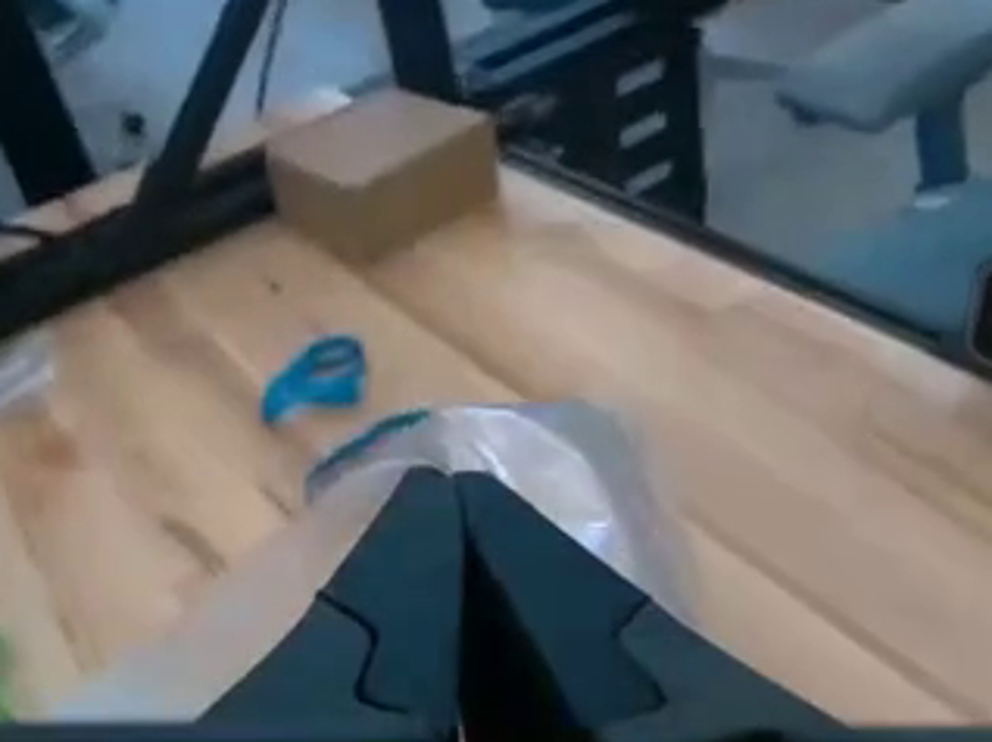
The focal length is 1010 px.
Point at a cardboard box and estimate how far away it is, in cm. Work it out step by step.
Location: (382, 169)
Endpoints: (282, 214), (493, 127)
Apparent size = √((493 - 282)² + (214 - 127)²) = 228 px
Real size ≈ 14.3 cm
Distance = focal length · real size / apparent size = 1010 · 14.3 / 228 = 63.3 cm
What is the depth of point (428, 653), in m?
0.066
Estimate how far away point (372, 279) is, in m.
0.587
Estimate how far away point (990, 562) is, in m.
0.339
